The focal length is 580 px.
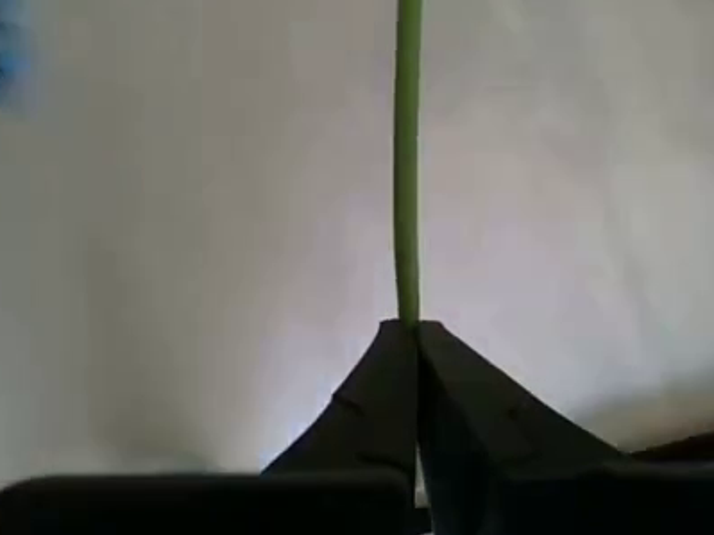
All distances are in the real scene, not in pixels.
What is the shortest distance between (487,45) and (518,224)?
76 mm

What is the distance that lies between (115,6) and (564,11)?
17.9 centimetres

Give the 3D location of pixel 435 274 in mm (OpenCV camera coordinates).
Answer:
(36, 3, 266)

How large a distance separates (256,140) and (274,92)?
0.022 metres

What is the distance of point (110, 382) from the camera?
1.012 feet

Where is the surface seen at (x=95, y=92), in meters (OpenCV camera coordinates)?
(-0.114, -0.077, 0.248)

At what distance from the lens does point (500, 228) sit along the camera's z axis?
10.01 inches

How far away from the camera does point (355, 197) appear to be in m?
0.255

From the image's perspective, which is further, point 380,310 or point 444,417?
point 380,310

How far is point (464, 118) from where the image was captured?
0.238 metres

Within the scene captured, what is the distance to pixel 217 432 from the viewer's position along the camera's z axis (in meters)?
0.314

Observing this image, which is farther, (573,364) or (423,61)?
(573,364)

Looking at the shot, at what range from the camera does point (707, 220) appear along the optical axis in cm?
24.3

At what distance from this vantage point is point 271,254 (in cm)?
27.0

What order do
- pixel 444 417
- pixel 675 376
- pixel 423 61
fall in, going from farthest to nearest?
1. pixel 675 376
2. pixel 423 61
3. pixel 444 417

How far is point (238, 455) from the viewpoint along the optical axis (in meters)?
0.319

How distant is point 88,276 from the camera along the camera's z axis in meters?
0.284

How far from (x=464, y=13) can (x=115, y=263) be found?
7.68 inches

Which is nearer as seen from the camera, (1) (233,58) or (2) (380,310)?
(1) (233,58)

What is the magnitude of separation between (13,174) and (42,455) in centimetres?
17.0

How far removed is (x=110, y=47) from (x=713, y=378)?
308 mm

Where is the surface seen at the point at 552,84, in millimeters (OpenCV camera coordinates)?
(77, -72, 229)

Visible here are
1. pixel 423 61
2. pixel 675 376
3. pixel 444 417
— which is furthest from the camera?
pixel 675 376
